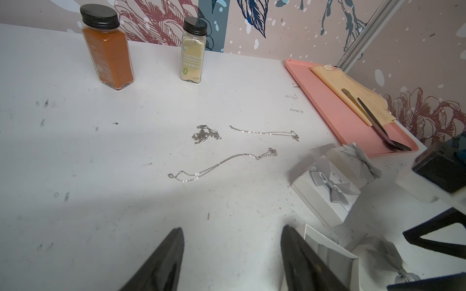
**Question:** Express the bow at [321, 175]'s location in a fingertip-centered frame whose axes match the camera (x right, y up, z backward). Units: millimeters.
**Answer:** (135, 4, -152)

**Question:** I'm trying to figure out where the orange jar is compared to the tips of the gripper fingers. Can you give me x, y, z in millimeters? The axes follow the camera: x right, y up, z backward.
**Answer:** (-180, 188, -137)

